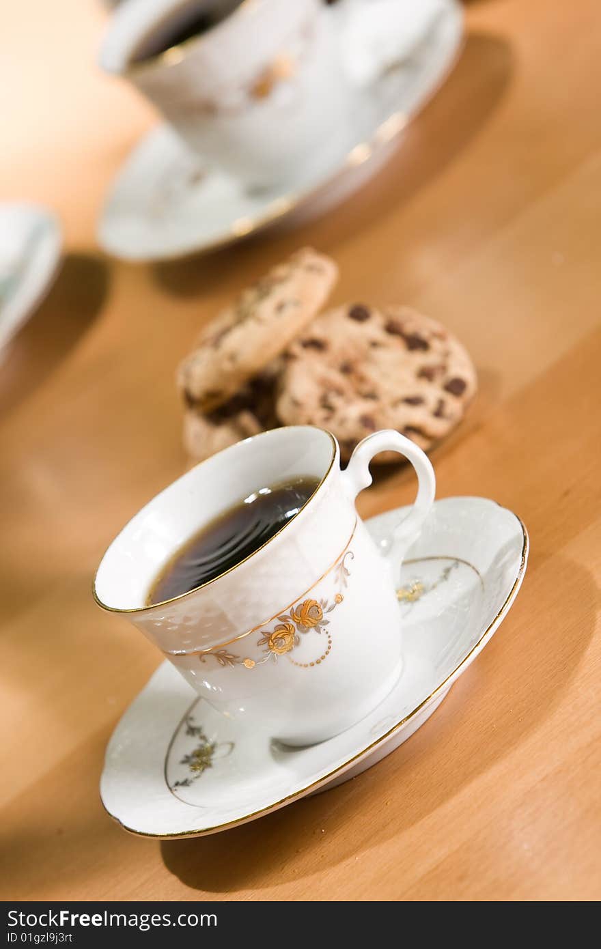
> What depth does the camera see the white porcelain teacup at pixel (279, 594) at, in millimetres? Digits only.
402
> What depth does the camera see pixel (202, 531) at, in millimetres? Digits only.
446
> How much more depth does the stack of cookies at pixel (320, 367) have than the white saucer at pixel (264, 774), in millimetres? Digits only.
118
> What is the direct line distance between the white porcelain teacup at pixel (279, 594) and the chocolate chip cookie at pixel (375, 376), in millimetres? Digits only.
159
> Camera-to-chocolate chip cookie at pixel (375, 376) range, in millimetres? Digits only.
543
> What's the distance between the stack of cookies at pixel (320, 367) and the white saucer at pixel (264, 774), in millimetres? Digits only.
169
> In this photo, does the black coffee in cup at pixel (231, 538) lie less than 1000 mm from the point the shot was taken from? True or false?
true
